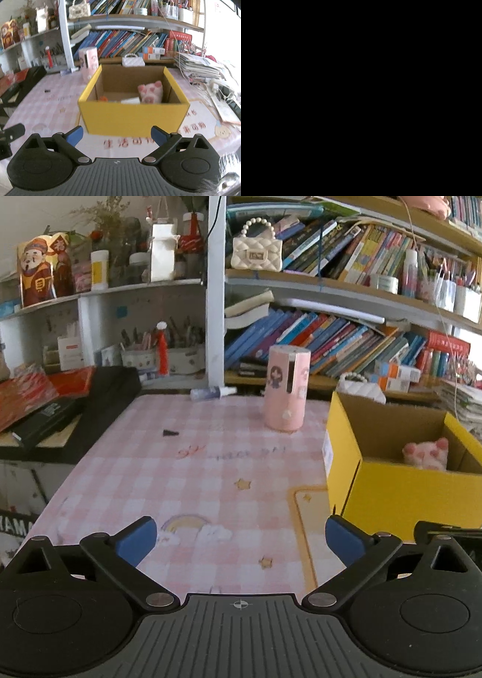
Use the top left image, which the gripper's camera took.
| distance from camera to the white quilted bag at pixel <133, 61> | 61.7 centimetres |
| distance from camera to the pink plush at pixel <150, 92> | 34.0 centimetres |
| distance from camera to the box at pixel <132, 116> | 23.6 centimetres |
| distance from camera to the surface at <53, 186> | 3.3 centimetres |
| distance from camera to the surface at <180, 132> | 28.8 centimetres |
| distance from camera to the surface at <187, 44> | 62.6 centimetres |
